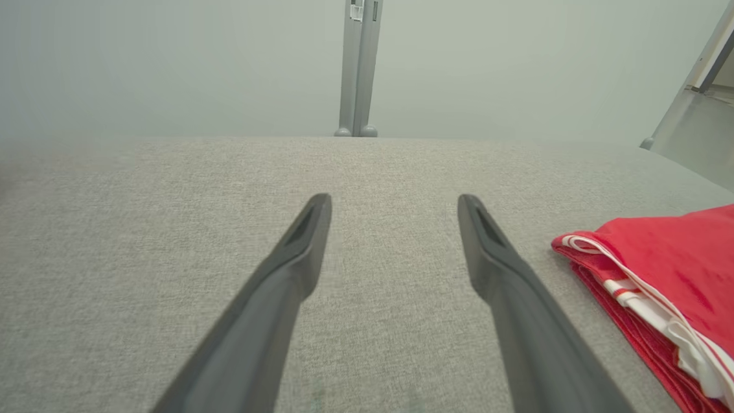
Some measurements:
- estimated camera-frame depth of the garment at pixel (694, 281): 20 cm
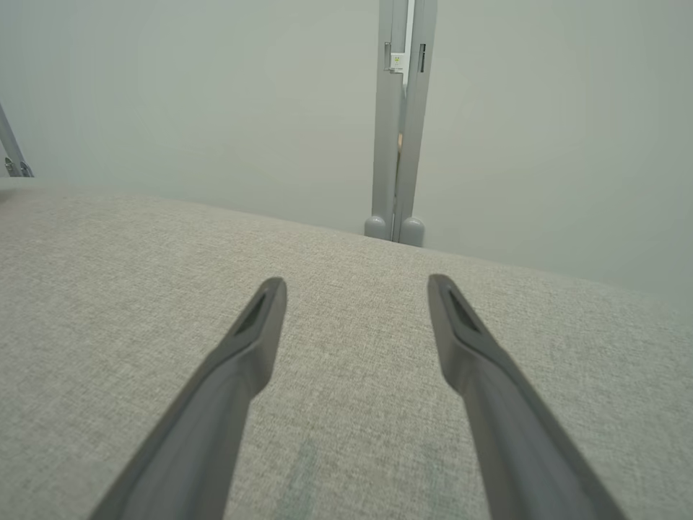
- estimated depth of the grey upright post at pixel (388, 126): 55 cm
